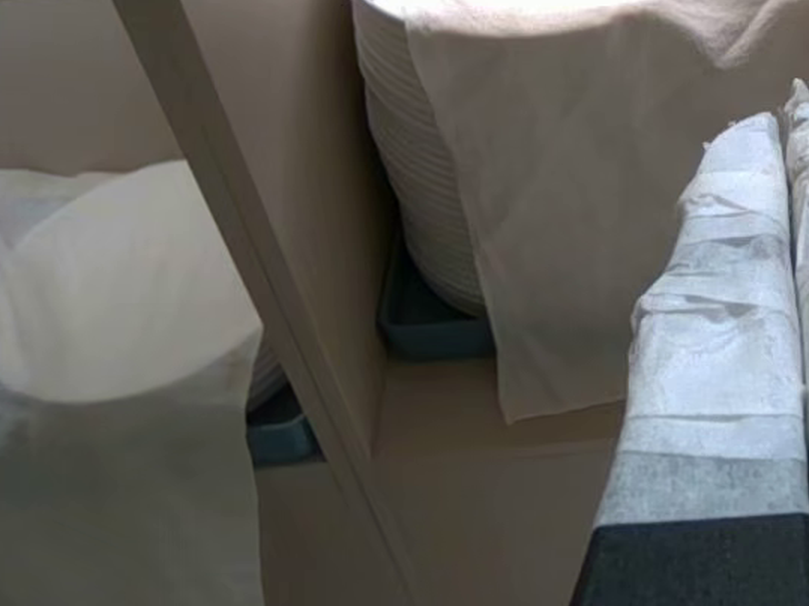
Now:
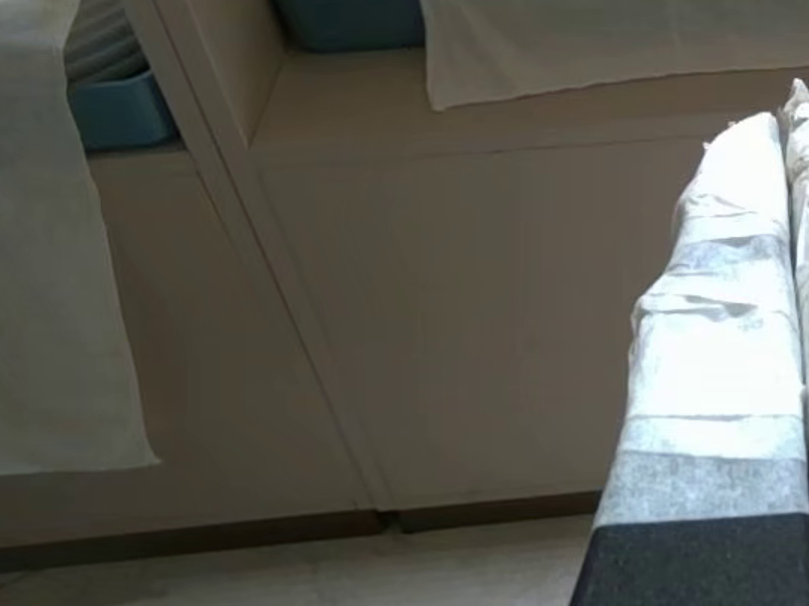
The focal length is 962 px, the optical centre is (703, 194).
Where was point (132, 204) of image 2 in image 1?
[283, 502]
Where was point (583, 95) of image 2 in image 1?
[616, 407]
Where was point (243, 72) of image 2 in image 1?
[366, 402]
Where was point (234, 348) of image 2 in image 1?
[346, 575]
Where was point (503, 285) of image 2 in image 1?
[553, 531]
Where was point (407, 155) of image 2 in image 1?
[487, 459]
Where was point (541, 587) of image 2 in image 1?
out of view
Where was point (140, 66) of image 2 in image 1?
[292, 404]
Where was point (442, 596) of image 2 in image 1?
out of view
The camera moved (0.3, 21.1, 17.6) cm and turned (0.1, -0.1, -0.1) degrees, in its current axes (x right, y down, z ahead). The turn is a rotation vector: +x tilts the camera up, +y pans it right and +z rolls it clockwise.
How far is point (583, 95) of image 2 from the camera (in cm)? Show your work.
Match in image 1: (616, 407)
Lens distortion: small
Without the rotation = (616, 407) rotated by (-0.1, 0.1, 0.1) degrees = (617, 409)
Disparity in y = 409 − 95 = 314 px
Pixels from centre = 409 − 194 = 215 px
Depth = (focal length × move down − pixels from centre × move ahead) ÷ disparity = (962 × 21.1 − 215 × 17.6) ÷ 314 = (20298.2 − 3784) ÷ 314 = 16514.2 ÷ 314 = 52.6 cm
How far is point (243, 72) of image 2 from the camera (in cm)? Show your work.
Match in image 1: (366, 402)
Lens distortion: small
Without the rotation = (366, 402) rotated by (-0.1, 0.1, 0.1) degrees = (367, 403)
Disparity in y = 403 − 72 = 331 px
Pixels from centre = 403 − 194 = 209 px
Depth = (focal length × move down − pixels from centre × move ahead) ÷ disparity = (962 × 21.1 − 209 × 17.6) ÷ 331 = (20298.2 − 3678.4) ÷ 331 = 16619.8 ÷ 331 = 50.2 cm
